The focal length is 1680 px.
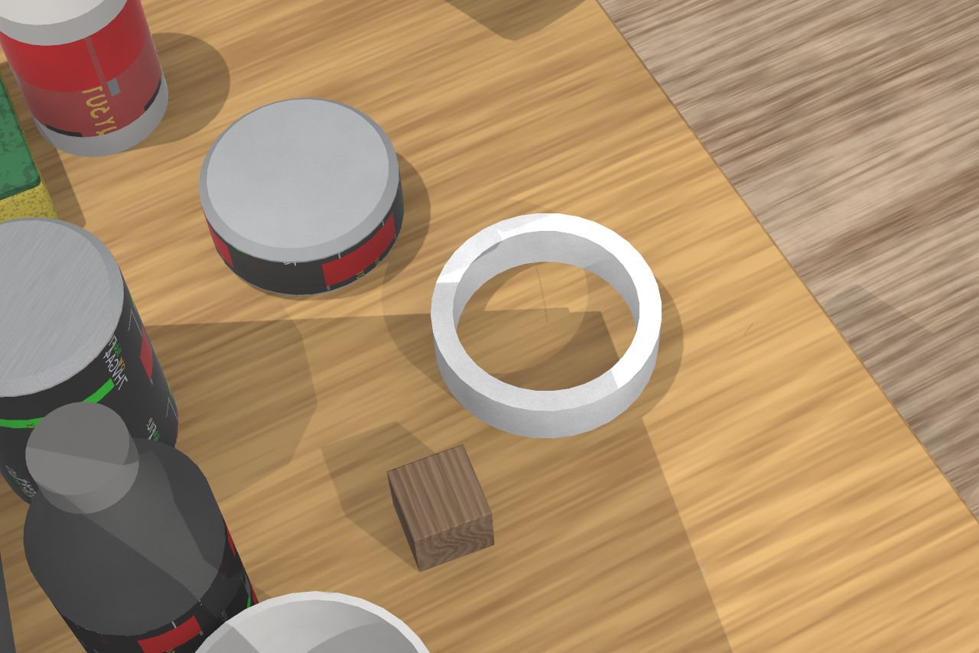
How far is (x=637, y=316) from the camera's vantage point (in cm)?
69.4

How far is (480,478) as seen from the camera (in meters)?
0.672

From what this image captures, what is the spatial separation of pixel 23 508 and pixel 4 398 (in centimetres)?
10.7

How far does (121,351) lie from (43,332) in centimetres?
2.9

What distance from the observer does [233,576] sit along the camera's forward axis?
1.839ft

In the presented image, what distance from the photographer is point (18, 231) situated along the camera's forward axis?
0.606m

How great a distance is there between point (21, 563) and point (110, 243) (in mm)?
151

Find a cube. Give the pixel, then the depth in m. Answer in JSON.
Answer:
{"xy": [441, 508], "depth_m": 0.631}

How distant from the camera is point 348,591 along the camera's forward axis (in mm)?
649

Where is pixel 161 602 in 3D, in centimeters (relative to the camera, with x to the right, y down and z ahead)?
(-10.1, 8.5, 51.8)

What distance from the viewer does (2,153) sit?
28.04 inches

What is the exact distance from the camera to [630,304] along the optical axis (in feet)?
2.313

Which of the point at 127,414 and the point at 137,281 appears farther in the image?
the point at 137,281

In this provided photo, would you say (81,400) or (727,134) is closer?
(81,400)

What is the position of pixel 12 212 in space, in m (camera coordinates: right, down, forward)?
(-0.203, -0.048, 0.716)

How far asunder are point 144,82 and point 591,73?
7.95 inches

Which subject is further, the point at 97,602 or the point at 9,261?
the point at 9,261

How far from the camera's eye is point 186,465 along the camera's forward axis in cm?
53.2

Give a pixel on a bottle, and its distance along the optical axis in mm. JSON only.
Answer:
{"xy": [128, 537], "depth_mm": 501}
